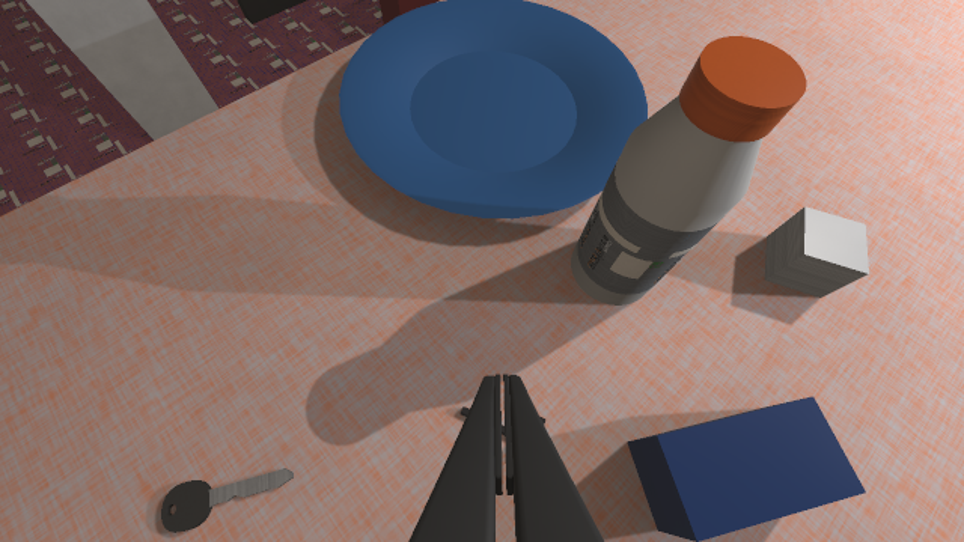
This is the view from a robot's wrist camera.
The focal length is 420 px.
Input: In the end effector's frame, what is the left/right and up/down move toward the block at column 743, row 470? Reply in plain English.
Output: I'd say 9.3 cm right and 5.9 cm down.
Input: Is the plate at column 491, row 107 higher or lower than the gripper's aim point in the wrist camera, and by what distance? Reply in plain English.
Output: Moving 6.2 cm up aligns it.
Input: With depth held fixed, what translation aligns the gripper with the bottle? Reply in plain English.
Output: The move is 5.9 cm right and 5.0 cm up.
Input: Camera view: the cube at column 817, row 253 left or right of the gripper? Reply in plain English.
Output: Going by the photo, right.
